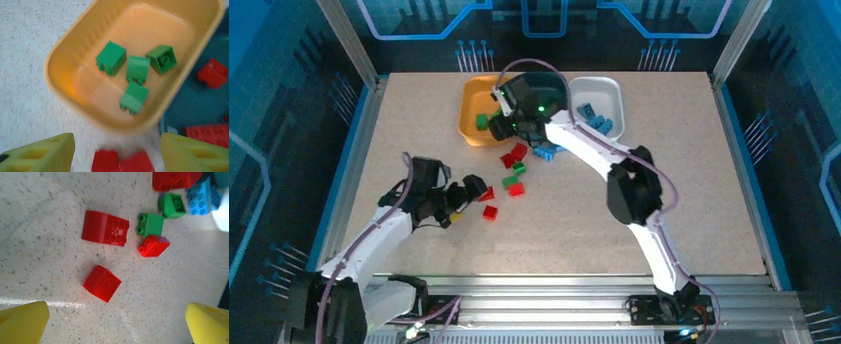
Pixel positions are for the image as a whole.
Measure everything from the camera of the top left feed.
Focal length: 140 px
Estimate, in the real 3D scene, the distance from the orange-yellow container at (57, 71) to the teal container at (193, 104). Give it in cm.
20.7cm or so.
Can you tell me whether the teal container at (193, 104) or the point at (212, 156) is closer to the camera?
the point at (212, 156)
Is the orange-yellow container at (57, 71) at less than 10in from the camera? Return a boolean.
True
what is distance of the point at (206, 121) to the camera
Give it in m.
It's roughly 0.203m from the lens.
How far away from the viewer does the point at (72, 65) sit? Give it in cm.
Close to 23.2cm.
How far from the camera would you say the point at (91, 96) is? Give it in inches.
That's 9.0in.
